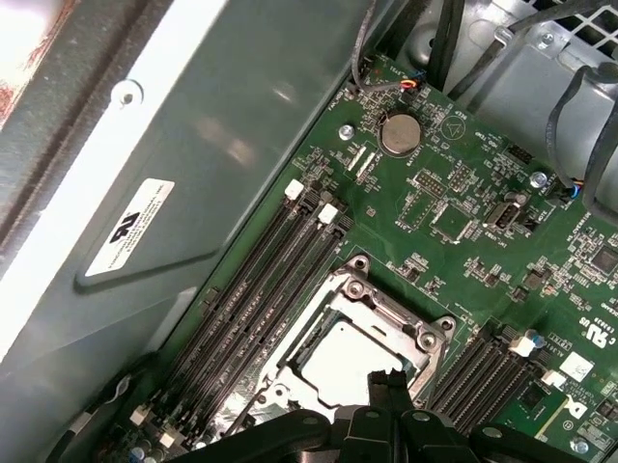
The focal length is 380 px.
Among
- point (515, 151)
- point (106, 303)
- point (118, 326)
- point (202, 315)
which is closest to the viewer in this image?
point (106, 303)

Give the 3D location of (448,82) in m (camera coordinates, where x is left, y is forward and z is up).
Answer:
(-0.077, 0.208, 0.085)

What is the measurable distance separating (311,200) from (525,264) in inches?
4.54

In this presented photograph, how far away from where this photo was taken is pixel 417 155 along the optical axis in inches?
7.77

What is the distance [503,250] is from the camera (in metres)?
0.20

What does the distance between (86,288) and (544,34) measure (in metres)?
0.24

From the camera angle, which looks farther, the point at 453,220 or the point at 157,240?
the point at 453,220

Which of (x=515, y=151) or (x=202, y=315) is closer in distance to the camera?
(x=515, y=151)

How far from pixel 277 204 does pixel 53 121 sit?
149 millimetres

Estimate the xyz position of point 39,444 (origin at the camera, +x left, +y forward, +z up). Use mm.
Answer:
(111, 157, -85)

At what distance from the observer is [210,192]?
13.8 cm

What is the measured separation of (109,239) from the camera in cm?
9.3

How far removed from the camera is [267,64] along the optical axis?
11.1 cm

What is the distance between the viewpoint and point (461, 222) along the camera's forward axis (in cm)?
19.7

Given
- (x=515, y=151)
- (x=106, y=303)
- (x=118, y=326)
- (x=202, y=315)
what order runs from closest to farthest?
(x=106, y=303), (x=118, y=326), (x=515, y=151), (x=202, y=315)

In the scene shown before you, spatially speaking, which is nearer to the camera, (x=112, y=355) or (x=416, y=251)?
(x=112, y=355)

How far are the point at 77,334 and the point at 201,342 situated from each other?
0.351ft

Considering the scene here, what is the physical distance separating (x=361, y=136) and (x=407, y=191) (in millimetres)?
37

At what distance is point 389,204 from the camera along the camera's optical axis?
200 millimetres

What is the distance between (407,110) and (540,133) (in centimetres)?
7.4

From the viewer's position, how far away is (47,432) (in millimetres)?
157

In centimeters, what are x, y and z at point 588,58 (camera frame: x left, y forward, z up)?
(-14.7, 19.7, 9.4)

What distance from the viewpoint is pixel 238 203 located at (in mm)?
180
